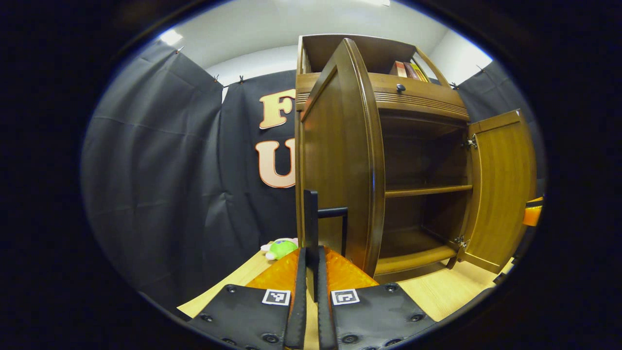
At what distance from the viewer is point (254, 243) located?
967 mm

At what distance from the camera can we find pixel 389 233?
27.19 inches

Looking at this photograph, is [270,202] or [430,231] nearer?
[430,231]

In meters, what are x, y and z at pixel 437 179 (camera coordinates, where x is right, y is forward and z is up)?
(0.576, 0.537, -0.015)

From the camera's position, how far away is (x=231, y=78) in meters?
1.063

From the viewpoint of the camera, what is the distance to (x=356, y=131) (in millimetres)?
137

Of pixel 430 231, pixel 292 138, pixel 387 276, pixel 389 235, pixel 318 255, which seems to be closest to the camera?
pixel 318 255

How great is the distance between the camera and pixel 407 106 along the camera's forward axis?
1.057 feet

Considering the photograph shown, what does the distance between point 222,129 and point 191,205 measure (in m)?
0.637

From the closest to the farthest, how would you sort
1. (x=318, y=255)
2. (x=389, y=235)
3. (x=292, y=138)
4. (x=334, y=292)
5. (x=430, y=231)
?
(x=334, y=292), (x=318, y=255), (x=430, y=231), (x=389, y=235), (x=292, y=138)

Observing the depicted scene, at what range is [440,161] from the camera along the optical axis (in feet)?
1.658

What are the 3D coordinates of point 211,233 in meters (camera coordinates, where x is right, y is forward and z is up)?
(-0.585, 0.723, -0.380)

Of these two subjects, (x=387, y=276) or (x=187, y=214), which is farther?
(x=187, y=214)

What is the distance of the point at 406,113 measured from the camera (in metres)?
0.332

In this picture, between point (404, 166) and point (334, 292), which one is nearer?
point (334, 292)

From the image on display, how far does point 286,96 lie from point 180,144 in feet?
2.417

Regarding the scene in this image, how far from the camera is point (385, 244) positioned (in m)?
0.572

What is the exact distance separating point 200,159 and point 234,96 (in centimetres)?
67.8

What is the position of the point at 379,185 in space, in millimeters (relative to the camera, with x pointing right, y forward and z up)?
(57, 119, -9)

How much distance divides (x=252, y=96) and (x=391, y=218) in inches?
51.18

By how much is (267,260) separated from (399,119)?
2.581 feet

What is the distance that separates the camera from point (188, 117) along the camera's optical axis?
0.615 m

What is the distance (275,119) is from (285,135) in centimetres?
15.0
